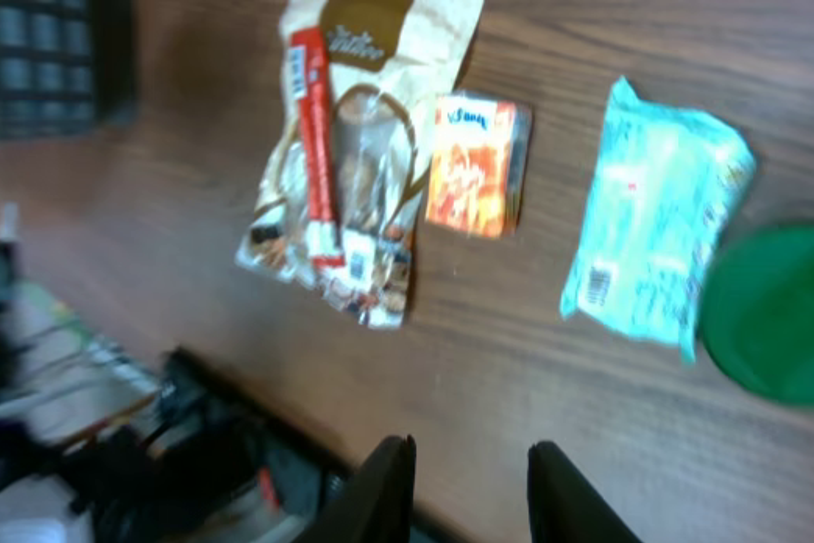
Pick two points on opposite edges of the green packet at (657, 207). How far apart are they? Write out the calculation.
Real size ≈ 11.6 cm
Edges: (617, 331), (689, 110)
Apparent size = √((689 - 617)² + (331 - 110)²) = 232 px
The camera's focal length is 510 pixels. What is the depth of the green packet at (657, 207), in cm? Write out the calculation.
Depth = focal length · real size / apparent size = 510 · 11.6 / 232 = 25.5 cm
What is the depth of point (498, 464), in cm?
35.6
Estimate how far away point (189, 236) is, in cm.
49.6
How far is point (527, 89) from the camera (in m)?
0.290
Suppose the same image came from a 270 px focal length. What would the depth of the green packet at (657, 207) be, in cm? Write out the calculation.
Depth = focal length · real size / apparent size = 270 · 11.6 / 232 = 13.5 cm
